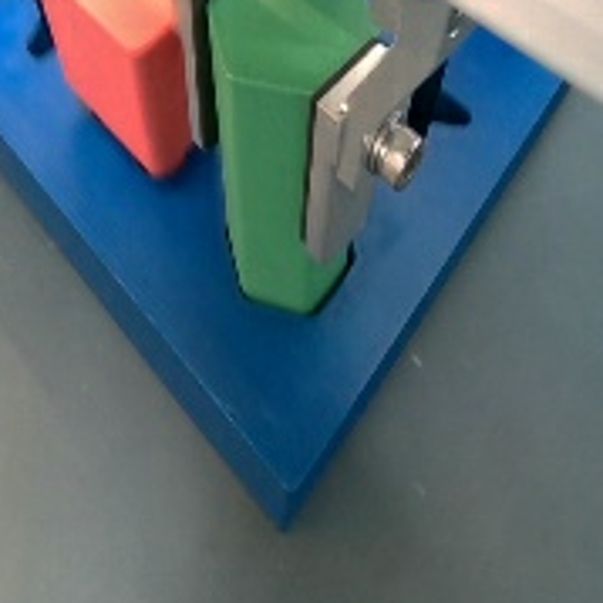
The surface at (261, 446) or the surface at (234, 577): which one is farther away from the camera?

the surface at (234, 577)

Which has more distance from the camera: the surface at (250, 129) or the surface at (601, 510)?

the surface at (601, 510)

Estimate the distance between the camera and the surface at (220, 163). [cm]

19 cm

I need to know: is the surface at (480, 96) over 9 cm from the camera?

yes

The surface at (480, 96) from the surface at (601, 510), distance? [cm]

12 cm

Estimate the true distance between the surface at (261, 446) and the surface at (250, 129). [cm]

7 cm

Under 40 cm from the camera, the surface at (544, 554)?

yes

Between the surface at (220, 163) and the surface at (234, 577), what's the distance? [cm]

11 cm

